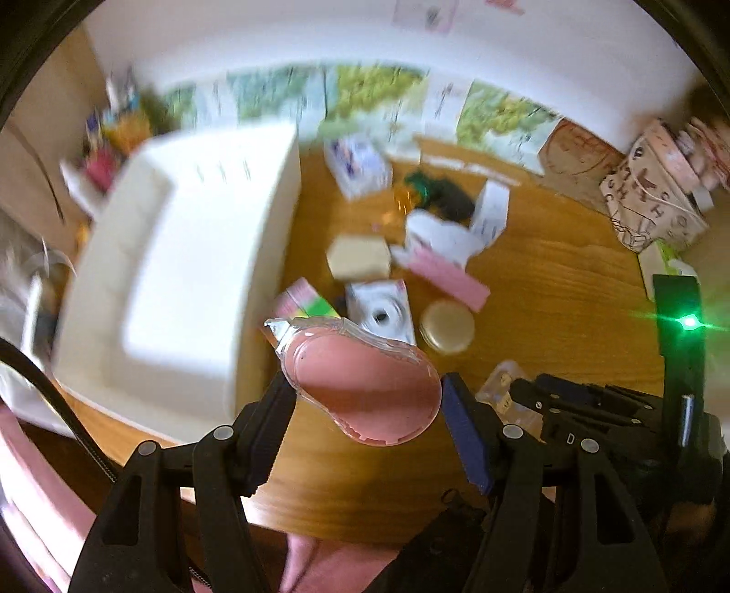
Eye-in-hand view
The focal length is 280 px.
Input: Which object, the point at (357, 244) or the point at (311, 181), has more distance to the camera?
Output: the point at (311, 181)
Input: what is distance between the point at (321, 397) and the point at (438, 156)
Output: 37.6 cm
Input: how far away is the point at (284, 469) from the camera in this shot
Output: 21.7 cm
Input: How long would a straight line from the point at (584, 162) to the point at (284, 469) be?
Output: 64.4 cm
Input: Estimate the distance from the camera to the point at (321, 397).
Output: 10.3 cm
